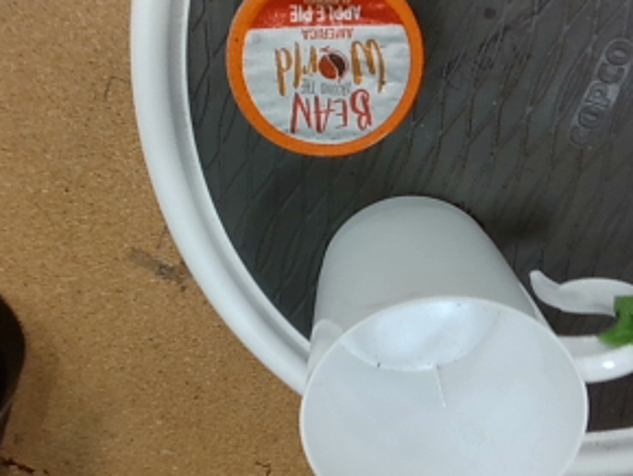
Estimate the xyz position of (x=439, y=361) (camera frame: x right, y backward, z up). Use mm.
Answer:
(45, -244, -45)

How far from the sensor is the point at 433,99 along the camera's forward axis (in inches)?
8.68

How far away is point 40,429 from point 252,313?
35.2cm

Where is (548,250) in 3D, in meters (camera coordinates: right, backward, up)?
(0.084, -0.240, -0.004)

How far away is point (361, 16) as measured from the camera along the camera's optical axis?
0.557 ft

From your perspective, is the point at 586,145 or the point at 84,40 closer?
the point at 586,145

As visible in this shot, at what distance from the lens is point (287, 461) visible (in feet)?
1.708

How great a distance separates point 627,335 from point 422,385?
8.2cm

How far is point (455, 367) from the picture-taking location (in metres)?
0.240

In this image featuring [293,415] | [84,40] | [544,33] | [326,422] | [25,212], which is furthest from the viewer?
[293,415]

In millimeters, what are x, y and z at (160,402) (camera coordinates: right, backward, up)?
(-116, -502, -123)

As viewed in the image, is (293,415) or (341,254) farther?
(293,415)

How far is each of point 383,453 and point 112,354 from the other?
0.330 meters

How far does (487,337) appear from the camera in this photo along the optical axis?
23.8 centimetres

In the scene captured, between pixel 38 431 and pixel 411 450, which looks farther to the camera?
pixel 38 431

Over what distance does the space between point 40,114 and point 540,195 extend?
1.021 ft

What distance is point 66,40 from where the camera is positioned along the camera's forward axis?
1.286 feet

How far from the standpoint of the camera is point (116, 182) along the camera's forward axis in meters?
0.429

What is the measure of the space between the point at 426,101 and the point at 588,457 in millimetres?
155

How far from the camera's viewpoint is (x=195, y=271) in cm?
23.7

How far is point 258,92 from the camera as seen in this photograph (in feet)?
0.582

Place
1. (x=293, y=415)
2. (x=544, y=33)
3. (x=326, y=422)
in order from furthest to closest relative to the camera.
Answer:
(x=293, y=415) > (x=544, y=33) > (x=326, y=422)

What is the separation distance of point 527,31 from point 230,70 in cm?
9.8
